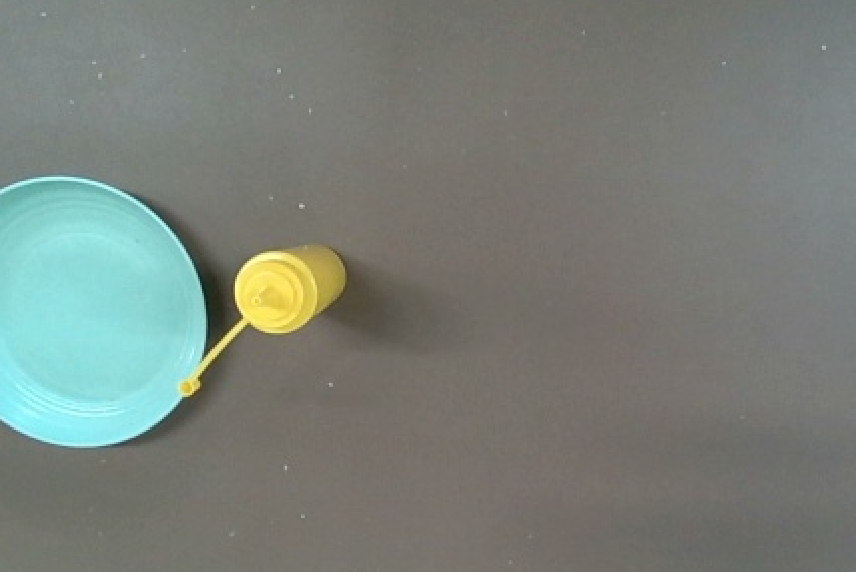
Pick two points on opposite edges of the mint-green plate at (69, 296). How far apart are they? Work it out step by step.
Real size ≈ 19.6 cm
Edges: (11, 426), (127, 195)
Size in pixels = sqrt((127 - 11)^2 + (426 - 195)^2) = 258 px
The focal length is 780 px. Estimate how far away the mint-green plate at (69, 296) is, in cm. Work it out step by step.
Depth = focal length * real size / size in pixels = 780 * 19.6 / 258 = 59.3 cm
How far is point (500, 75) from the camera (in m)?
0.56
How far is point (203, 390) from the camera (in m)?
0.60
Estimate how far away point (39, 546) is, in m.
0.62
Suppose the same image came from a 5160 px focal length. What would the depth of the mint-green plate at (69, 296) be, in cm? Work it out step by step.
Depth = focal length * real size / size in pixels = 5160 * 19.6 / 258 = 392.0 cm
